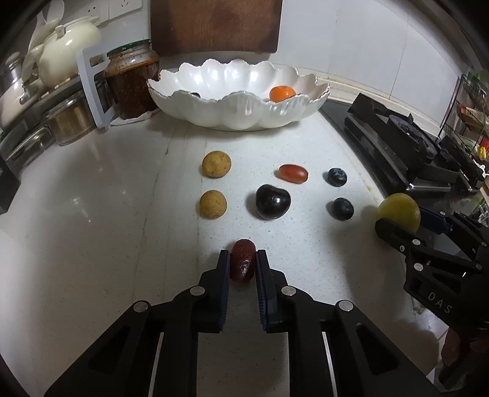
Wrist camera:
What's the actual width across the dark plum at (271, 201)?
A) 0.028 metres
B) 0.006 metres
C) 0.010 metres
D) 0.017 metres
A) 0.028 metres
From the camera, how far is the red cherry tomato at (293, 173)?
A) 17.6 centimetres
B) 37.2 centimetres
A) 17.6 centimetres
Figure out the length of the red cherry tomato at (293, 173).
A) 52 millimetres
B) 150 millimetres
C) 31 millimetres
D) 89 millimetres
C) 31 millimetres
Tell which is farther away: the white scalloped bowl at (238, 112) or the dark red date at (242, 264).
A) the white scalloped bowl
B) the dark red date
A) the white scalloped bowl
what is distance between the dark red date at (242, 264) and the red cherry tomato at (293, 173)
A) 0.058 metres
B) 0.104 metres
B) 0.104 metres
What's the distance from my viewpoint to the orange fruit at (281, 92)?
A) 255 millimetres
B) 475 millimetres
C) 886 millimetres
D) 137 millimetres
A) 255 millimetres
